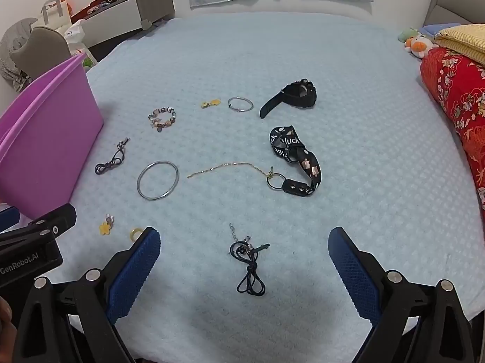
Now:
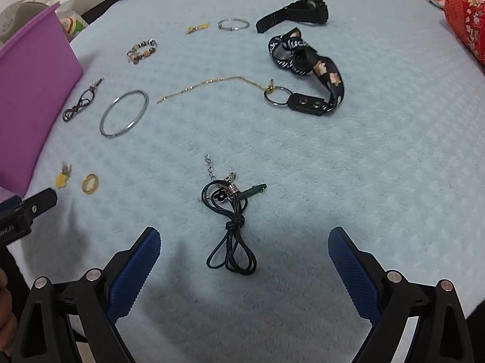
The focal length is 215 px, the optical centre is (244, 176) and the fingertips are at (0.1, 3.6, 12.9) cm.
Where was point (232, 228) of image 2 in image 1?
[251, 270]
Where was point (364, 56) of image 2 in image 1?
[340, 139]
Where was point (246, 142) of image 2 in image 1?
[256, 216]
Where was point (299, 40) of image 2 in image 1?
[293, 138]
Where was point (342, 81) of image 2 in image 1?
[320, 171]
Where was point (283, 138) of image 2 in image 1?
[279, 213]
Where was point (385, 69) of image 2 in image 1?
[355, 150]
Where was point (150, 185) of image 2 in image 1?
[192, 243]
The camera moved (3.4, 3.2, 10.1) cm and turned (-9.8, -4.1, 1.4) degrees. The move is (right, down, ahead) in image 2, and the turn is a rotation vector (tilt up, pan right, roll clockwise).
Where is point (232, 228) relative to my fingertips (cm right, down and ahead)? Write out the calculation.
In image 1: (251, 270)
Lens distortion: too large to triangulate
Estimated depth ≈ 13.8 cm
Right of the camera = (x - centre x) · depth / focal length = (232 - 244) · 13.8 / 215 = -0.8 cm
Down from the camera = (y - centre y) · depth / focal length = (228 - 176) · 13.8 / 215 = 3.3 cm
Offset = (right, down, depth) - fingertips = (-0.8, 3.3, 13.8) - (0.1, 3.6, 12.9) = (-0.9, -0.3, 0.9) cm
Would the fingertips close on that exact spot? maybe
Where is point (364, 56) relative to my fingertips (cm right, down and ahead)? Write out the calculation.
In image 1: (340, 139)
Lens distortion: too large to triangulate
Estimated depth ≈ 21.2 cm
Right of the camera ≈ 15.4 cm
Down from the camera ≈ -15.3 cm
Offset = (right, down, depth) - fingertips = (15.4, -15.3, 21.2) - (0.1, 3.6, 12.9) = (15.3, -18.9, 8.3) cm
Would the fingertips close on that exact spot? no
